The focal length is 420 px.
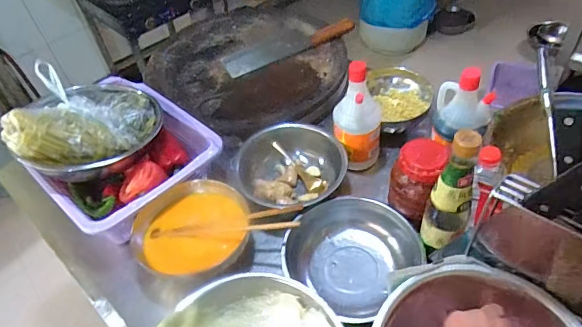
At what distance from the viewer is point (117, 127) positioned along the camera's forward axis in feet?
2.559

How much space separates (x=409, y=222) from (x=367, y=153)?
175 mm

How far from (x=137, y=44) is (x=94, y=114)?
111.6cm

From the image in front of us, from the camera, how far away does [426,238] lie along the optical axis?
24.97 inches

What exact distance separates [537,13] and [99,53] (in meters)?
2.332

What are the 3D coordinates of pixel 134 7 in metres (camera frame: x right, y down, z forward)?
(-0.689, -0.687, 1.847)

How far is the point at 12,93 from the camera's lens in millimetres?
1947

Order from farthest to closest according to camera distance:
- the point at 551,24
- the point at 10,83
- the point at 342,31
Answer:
the point at 551,24
the point at 10,83
the point at 342,31

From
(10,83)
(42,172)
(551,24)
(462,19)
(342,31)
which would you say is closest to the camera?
(42,172)

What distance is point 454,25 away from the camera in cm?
258.0

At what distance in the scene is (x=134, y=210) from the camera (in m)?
0.692

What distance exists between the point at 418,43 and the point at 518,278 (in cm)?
215.9

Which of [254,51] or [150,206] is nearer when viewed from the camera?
[150,206]

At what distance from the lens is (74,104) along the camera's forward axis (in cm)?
78.7

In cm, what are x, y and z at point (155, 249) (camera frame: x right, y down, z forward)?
(-22.4, 14.3, 69.4)

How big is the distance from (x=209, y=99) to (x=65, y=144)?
329 mm

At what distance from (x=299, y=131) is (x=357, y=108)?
0.500 ft

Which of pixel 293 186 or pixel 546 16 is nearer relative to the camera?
pixel 293 186

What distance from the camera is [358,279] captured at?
2.214 ft

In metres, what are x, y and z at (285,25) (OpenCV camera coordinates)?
(-0.014, -0.364, 1.103)

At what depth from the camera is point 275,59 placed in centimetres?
102.2

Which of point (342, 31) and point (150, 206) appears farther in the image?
point (342, 31)

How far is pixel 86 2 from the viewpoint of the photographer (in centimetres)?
201.1
